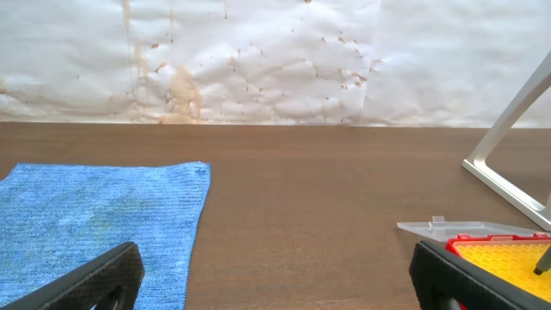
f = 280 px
> how much distance between gripper fingers and the cloth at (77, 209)
13.6 inches away.
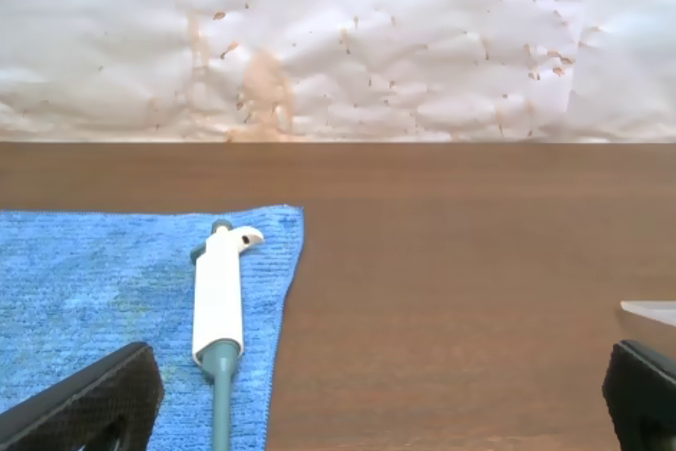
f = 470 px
> how much distance between gripper fingers and the blue cloth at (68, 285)
13.8 inches away.
